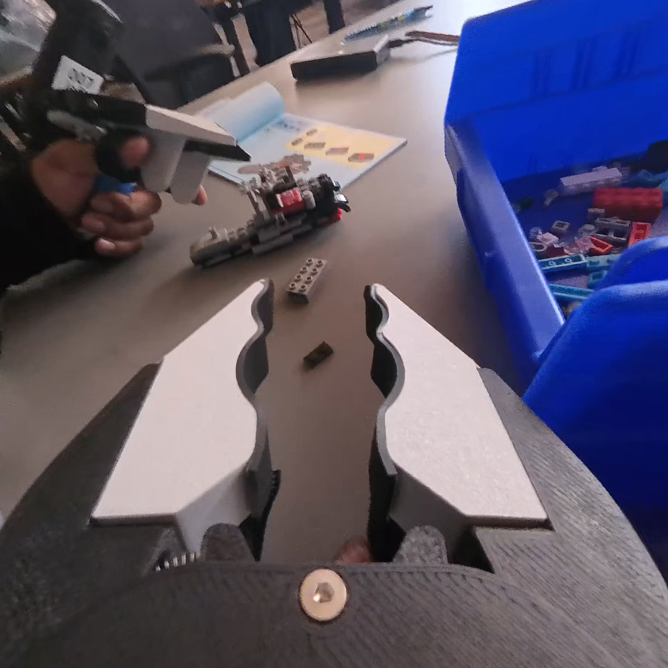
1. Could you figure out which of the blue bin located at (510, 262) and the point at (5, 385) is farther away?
point at (5, 385)
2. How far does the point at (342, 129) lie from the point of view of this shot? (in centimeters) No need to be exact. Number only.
41
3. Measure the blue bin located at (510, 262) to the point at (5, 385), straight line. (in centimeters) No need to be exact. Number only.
34
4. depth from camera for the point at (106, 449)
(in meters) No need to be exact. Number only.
0.07
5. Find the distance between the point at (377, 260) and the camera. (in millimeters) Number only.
268
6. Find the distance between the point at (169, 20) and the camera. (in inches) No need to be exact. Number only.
45
